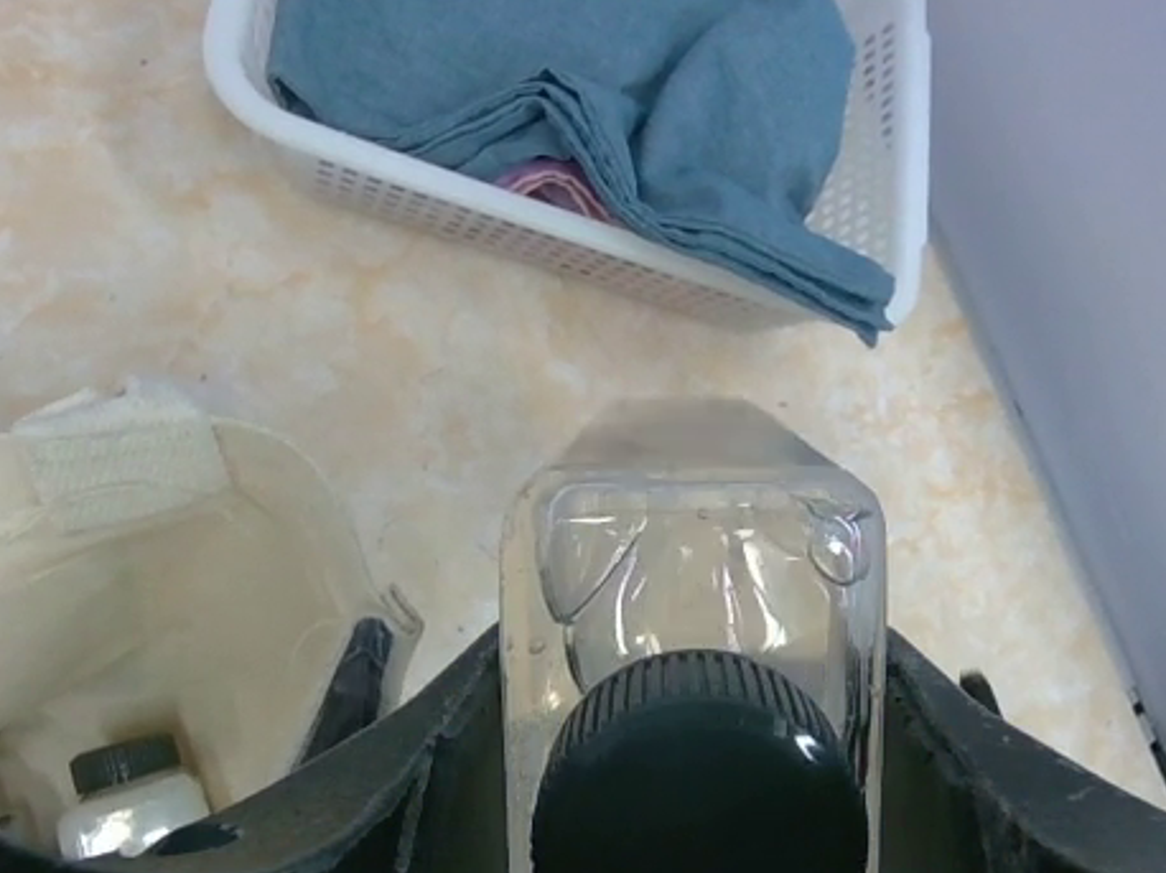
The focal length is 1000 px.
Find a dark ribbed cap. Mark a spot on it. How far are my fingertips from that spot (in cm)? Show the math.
Where the fingertips would meet: pixel (701, 652), depth ~ 14.9 cm
Dark ribbed cap: pixel (701, 820), depth ~ 10.6 cm
Ahead = object depth - fingertip depth = 10.6 - 14.9 = -4.3 cm
Right of the fingertips ~ 0.0 cm
Down from the fingertips ~ 1.2 cm
Total distance = sqrt(ahead**2 + right**2 + down**2) = sqrt((-4.3)**2 + 0.0**2 + 1.2**2) = 4.5 cm
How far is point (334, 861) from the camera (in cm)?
7.0
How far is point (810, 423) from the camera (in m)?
0.605
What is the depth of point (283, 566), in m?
0.267
